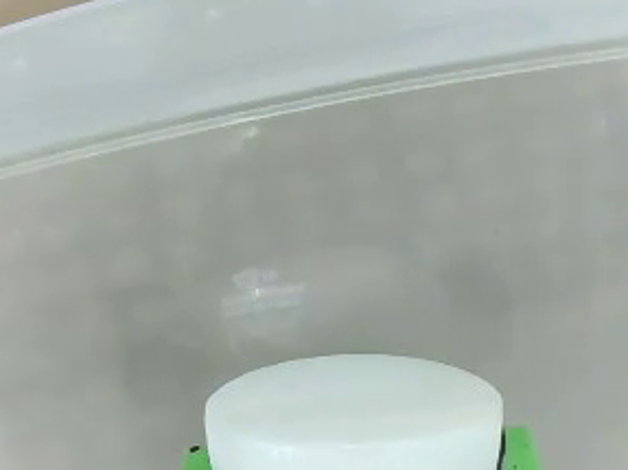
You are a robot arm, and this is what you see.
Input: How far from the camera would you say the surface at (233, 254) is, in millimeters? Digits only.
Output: 159
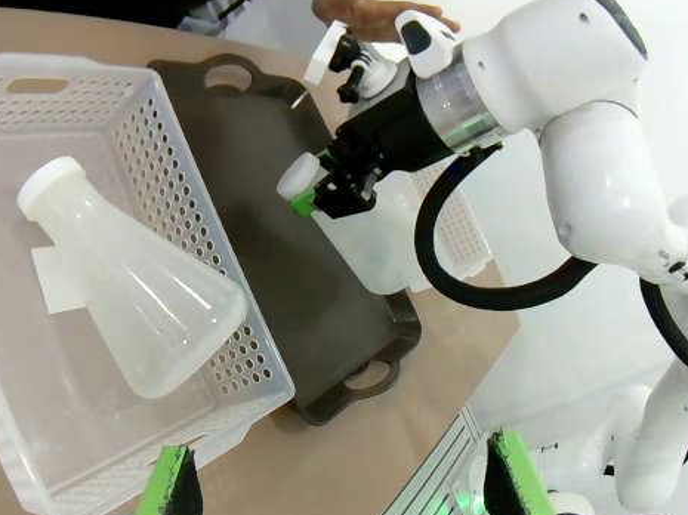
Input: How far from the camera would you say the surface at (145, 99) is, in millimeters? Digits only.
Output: 410
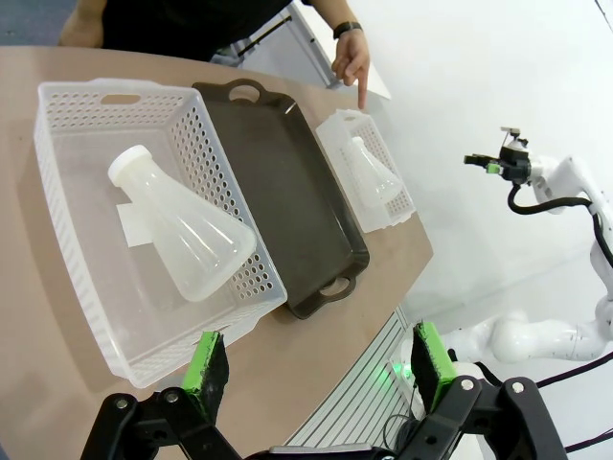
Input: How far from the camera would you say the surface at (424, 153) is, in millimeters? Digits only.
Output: 1608
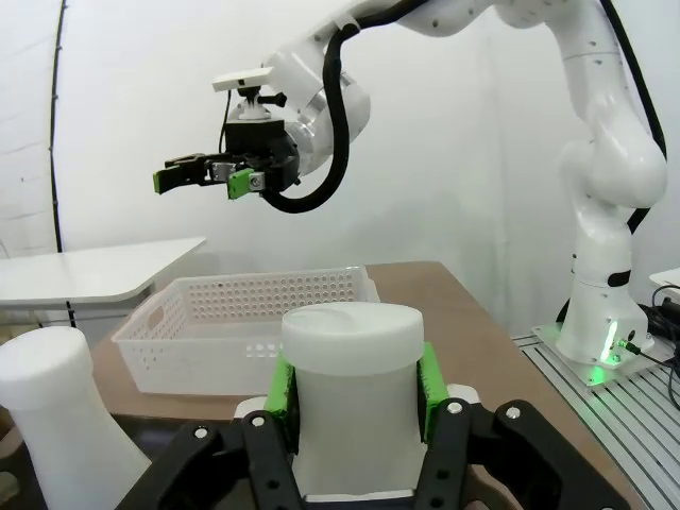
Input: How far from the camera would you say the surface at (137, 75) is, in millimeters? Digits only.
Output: 1204
